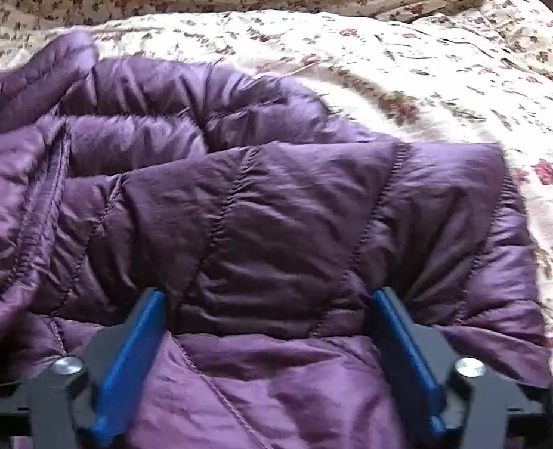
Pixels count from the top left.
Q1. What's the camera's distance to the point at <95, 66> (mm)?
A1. The camera is 167 millimetres from the point at <95, 66>.

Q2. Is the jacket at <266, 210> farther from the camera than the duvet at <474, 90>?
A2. no

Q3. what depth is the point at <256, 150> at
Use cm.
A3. Its depth is about 13.1 centimetres.

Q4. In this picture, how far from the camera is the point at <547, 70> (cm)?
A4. Around 47.6 centimetres.

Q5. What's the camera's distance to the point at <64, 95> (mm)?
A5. 162 millimetres.

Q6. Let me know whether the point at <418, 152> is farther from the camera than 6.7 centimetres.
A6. yes

